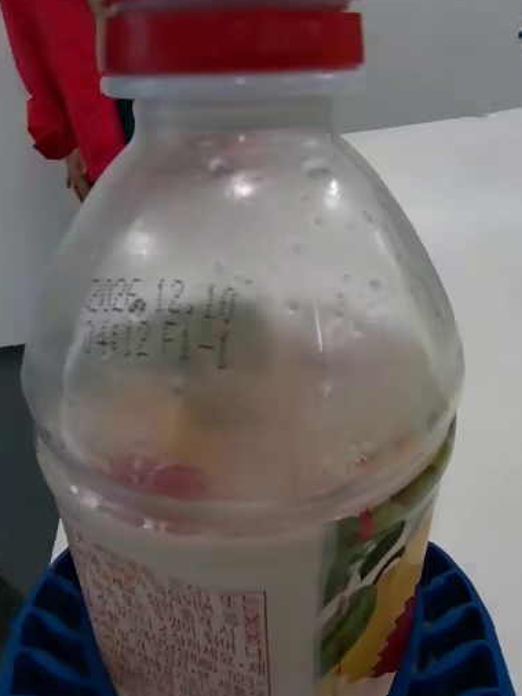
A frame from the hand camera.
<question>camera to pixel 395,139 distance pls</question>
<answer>Maybe 84.2cm.</answer>
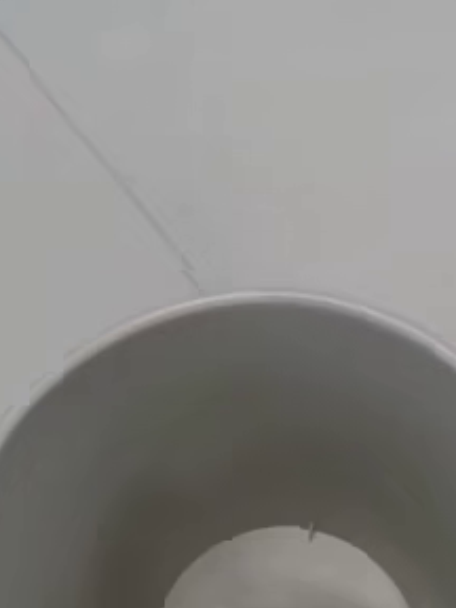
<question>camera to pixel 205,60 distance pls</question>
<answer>Maybe 67.7cm.</answer>
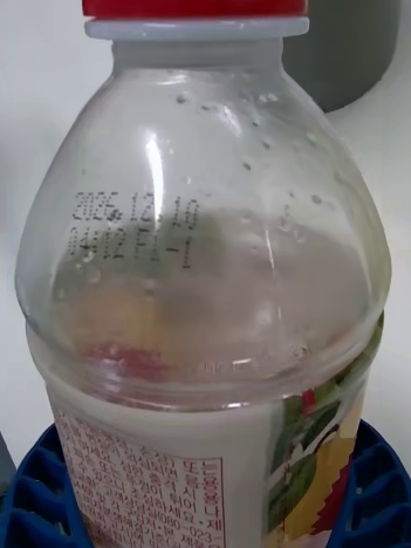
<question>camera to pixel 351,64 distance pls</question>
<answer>Maybe 36.8cm.</answer>
